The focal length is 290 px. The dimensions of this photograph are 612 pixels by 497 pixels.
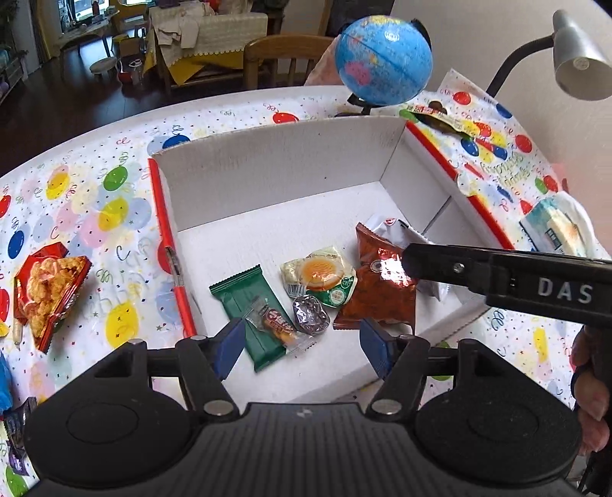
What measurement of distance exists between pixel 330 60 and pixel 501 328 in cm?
77.7

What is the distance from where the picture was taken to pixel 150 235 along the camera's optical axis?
0.281 metres

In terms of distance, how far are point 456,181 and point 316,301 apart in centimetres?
18.8

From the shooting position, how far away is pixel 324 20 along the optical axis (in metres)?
1.558

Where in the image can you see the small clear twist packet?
[277, 323]

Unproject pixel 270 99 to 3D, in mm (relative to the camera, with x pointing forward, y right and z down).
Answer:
(452, -58, -274)

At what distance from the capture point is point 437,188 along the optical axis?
28.5 centimetres

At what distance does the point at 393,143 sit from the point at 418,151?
39 mm

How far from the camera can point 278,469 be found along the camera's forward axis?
0.136 ft

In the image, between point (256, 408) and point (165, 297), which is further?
point (165, 297)

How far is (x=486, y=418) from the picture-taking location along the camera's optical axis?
0.156ft

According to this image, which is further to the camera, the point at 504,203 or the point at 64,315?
the point at 504,203

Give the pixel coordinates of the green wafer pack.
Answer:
(241,290)

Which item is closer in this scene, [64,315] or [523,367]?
[64,315]

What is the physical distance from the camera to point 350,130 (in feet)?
0.918

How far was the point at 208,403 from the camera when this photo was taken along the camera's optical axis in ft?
0.198

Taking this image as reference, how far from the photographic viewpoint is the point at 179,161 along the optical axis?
0.218m

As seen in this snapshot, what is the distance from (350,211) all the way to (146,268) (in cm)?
24.1

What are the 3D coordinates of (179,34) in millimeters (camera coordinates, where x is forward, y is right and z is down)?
(1168, -707, -1268)
